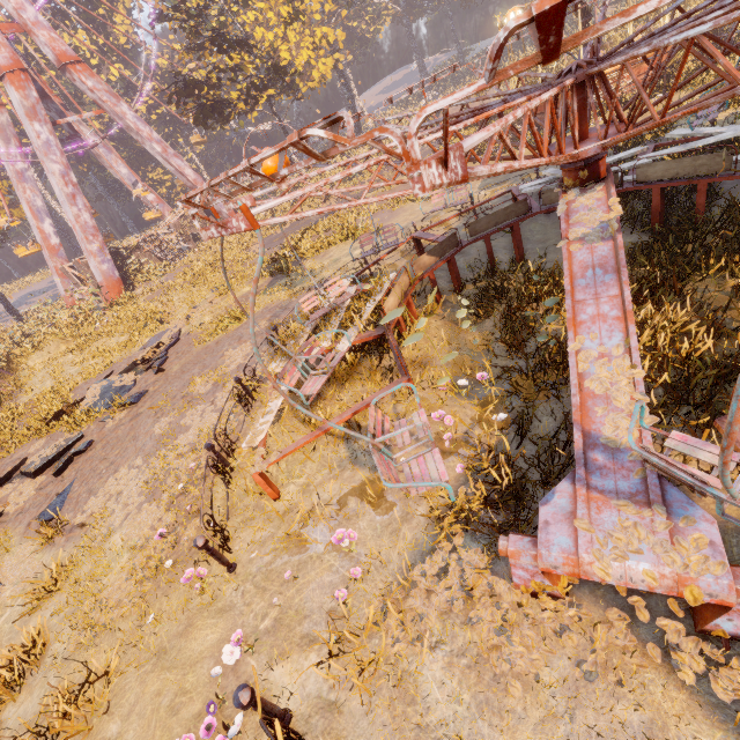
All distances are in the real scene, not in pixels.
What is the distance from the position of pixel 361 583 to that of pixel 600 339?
3.77m

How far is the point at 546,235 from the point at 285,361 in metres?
8.13

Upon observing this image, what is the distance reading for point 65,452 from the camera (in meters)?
11.1

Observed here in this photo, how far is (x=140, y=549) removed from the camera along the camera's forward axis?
19.7 ft

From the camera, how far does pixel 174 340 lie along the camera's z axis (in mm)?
15539

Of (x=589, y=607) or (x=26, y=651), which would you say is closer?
(x=589, y=607)

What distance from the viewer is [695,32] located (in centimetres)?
290

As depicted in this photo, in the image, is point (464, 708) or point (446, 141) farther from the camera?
point (464, 708)

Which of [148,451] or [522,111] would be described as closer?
[522,111]

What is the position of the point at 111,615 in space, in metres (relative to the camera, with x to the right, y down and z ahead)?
(-3.60, 3.42, 5.15)

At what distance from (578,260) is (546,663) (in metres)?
4.22

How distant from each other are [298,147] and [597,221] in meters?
4.59

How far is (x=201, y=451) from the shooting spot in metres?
7.49

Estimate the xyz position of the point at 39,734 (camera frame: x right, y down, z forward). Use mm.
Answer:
(-3659, 4044, 4102)

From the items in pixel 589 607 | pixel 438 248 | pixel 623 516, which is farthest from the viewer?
pixel 438 248

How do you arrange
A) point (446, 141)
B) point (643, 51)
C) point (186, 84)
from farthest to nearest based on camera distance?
point (186, 84)
point (643, 51)
point (446, 141)

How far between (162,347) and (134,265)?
72.7ft

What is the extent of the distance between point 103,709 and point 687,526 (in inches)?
245

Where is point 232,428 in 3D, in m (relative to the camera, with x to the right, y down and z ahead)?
(-2.87, 1.22, 7.74)

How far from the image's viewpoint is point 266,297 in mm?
14828

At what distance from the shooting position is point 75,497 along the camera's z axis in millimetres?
8828

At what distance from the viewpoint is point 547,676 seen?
3.02 metres

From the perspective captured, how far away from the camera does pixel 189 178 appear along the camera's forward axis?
3447 cm
